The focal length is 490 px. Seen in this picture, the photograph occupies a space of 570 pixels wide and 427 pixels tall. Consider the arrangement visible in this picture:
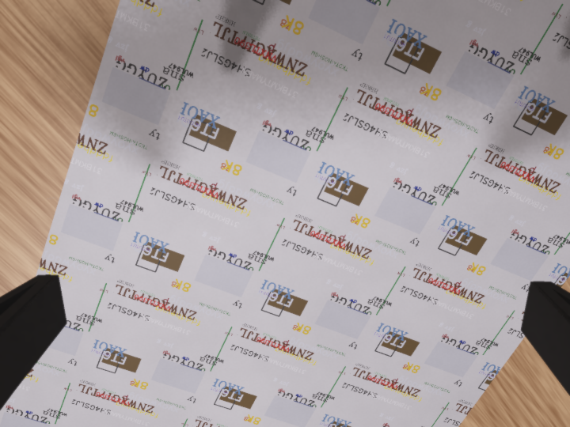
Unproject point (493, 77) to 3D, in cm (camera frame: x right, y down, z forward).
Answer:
(7.7, -5.0, 18.2)

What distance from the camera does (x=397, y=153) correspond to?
19.1 centimetres

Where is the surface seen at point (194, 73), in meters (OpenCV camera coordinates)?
(-0.033, -0.051, 0.177)

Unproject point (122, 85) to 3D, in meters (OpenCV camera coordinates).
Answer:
(-0.059, -0.046, 0.178)

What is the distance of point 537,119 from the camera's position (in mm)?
189

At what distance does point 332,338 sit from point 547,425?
0.12m

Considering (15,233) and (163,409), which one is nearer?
(15,233)

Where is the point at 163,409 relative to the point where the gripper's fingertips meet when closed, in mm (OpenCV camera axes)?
(-59, 72, 117)

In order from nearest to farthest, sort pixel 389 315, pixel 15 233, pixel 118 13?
pixel 118 13, pixel 15 233, pixel 389 315

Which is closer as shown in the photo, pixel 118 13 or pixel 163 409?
pixel 118 13

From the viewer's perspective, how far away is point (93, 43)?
172 millimetres

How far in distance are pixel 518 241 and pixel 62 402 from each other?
21.7cm

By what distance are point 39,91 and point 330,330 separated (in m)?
0.15

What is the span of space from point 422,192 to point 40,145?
14.8 cm

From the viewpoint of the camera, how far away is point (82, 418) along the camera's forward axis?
0.766ft

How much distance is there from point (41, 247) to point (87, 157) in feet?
0.14

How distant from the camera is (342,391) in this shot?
0.23m

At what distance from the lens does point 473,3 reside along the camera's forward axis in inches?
6.79

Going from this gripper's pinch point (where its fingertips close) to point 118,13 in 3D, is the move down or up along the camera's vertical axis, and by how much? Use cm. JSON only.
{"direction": "up", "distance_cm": 9.0}

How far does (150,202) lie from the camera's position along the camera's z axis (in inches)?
7.66

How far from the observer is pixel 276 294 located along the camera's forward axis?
213mm

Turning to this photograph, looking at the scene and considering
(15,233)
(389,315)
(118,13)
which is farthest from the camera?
(389,315)

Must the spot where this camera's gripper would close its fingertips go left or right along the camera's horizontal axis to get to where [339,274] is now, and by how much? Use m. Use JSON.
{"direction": "right", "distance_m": 0.021}

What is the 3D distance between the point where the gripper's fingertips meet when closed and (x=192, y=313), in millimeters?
109

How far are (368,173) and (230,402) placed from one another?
0.417ft

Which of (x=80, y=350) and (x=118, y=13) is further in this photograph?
(x=80, y=350)

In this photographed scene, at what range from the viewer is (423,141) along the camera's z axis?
19.0cm
